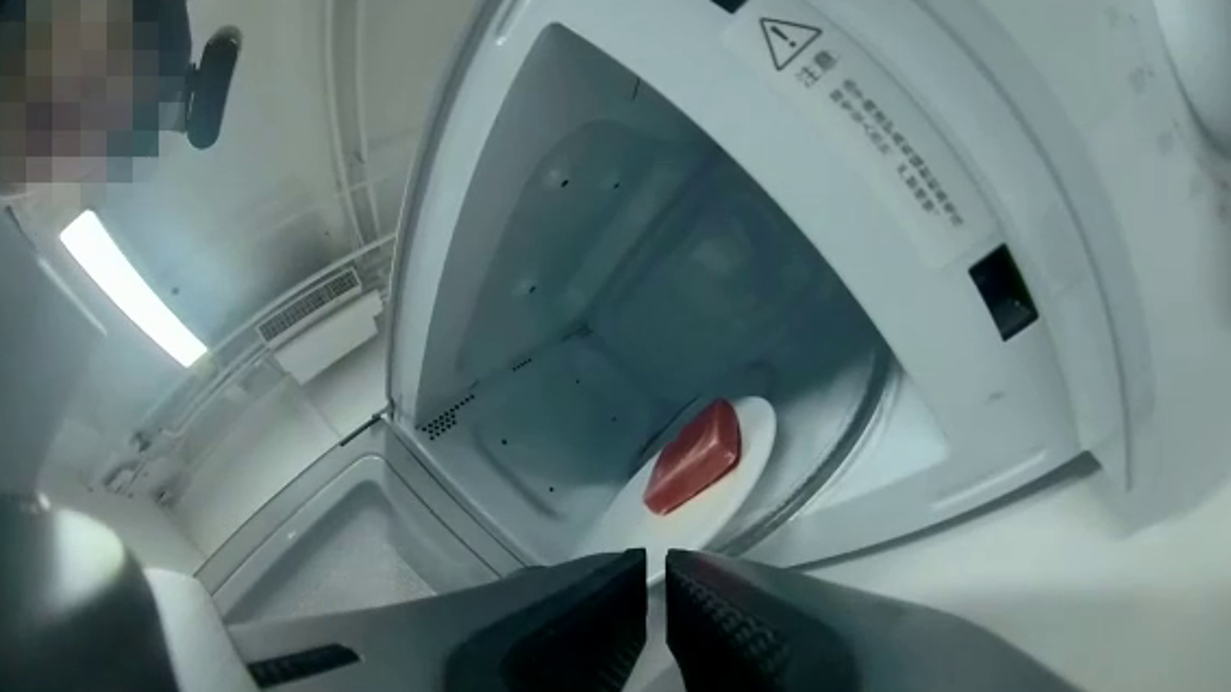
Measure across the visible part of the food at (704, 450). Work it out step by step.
Actual size ≈ 6.9 cm
Endpoints: (644, 502), (739, 421)
Size in pixels = √((739 - 644)² + (502 - 421)²) = 125 px
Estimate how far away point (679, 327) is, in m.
0.371
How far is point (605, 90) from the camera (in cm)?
10.2
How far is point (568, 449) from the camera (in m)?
0.342
